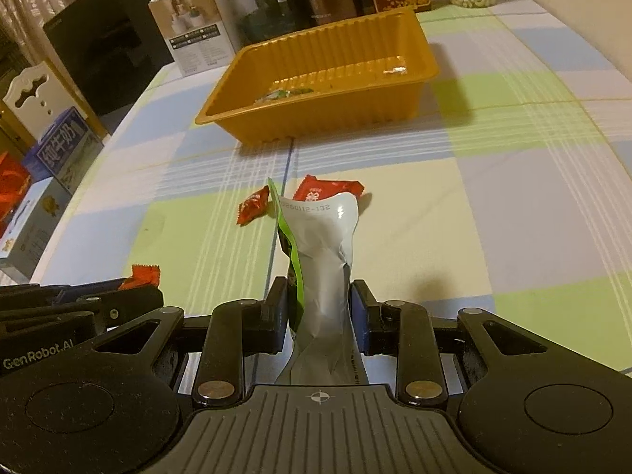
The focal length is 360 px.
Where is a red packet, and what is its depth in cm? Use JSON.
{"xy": [313, 189], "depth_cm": 31.2}
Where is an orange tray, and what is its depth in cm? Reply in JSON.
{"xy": [366, 68], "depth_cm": 48.3}
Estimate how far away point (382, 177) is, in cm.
33.1
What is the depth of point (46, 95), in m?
1.142
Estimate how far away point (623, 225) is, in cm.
21.5
